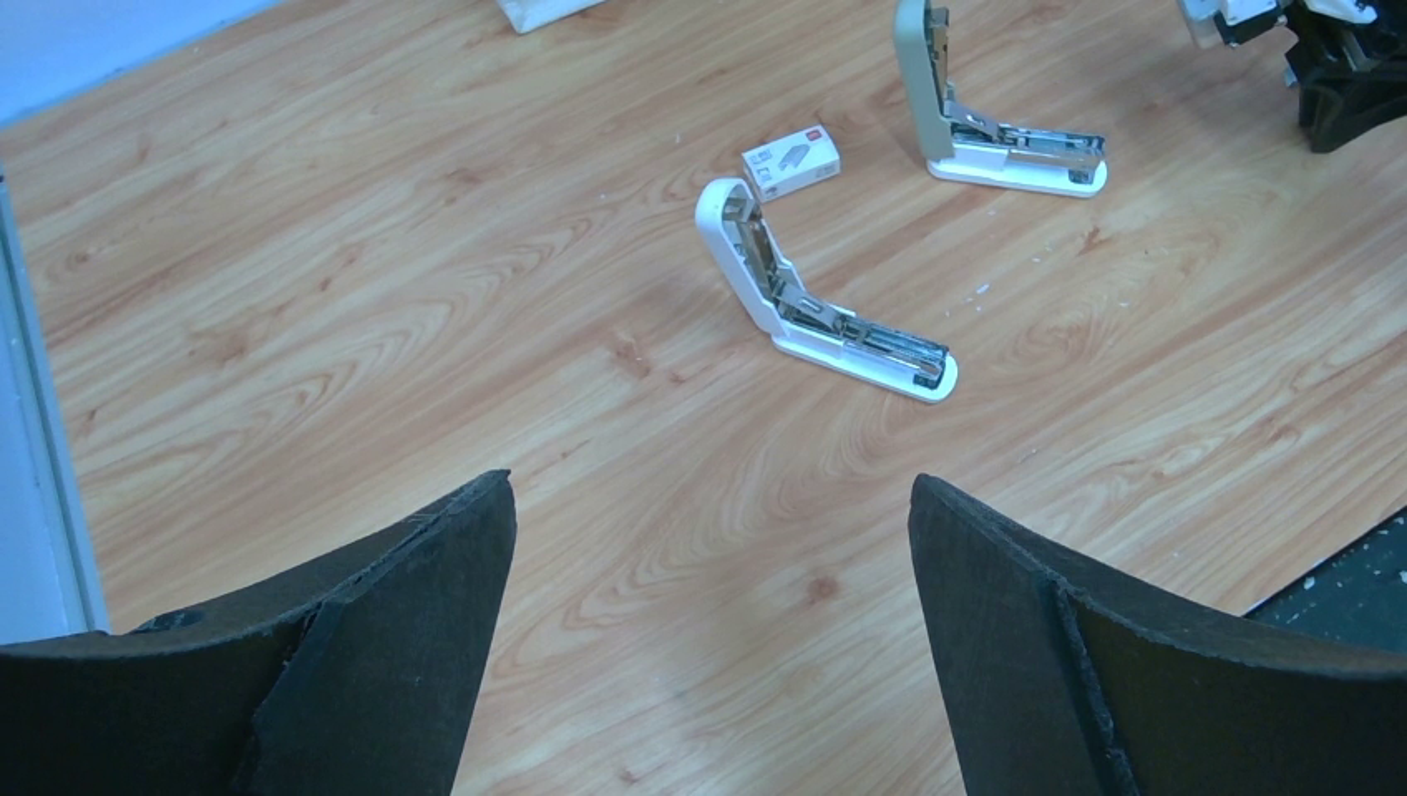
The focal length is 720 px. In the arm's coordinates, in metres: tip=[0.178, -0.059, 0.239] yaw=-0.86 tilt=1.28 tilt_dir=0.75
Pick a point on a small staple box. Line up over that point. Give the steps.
Small staple box: at (793, 161)
Where the gripper would land: (760, 610)
Error right in the image ≈ 0.025 m
Error up in the image ≈ 0.265 m
Image right, in the arm's axes = (cos(yaw), sin(yaw)) = (cos(-0.86), sin(-0.86)) = (0.652, -0.758)
Image up, in the arm's axes = (-sin(yaw), cos(yaw)) = (0.758, 0.652)
Move = error right * image right + error up * image up = 0.025 * (0.652, -0.758) + 0.265 * (0.758, 0.652) = (0.217, 0.154) m
Target = tip + move = (0.178, -0.059) + (0.217, 0.154) = (0.395, 0.095) m
Distance to move = sqrt(0.217^2 + 0.154^2) = 0.266 m
Lined up to begin with (within 0.02 m)? 0.266 >= 0.02, so no
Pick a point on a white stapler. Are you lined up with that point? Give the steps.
White stapler: at (813, 327)
Where the gripper would land: (760, 610)
Error right in the image ≈ 0.032 m
Error up in the image ≈ 0.145 m
Image right, in the arm's axes = (cos(yaw), sin(yaw)) = (cos(-0.86), sin(-0.86)) = (0.652, -0.758)
Image up, in the arm's axes = (-sin(yaw), cos(yaw)) = (0.758, 0.652)
Move = error right * image right + error up * image up = 0.032 * (0.652, -0.758) + 0.145 * (0.758, 0.652) = (0.131, 0.070) m
Target = tip + move = (0.178, -0.059) + (0.131, 0.070) = (0.309, 0.011) m
Distance to move = sqrt(0.131^2 + 0.070^2) = 0.149 m
Lined up (within 0.02 m)? 0.149 >= 0.02, so no
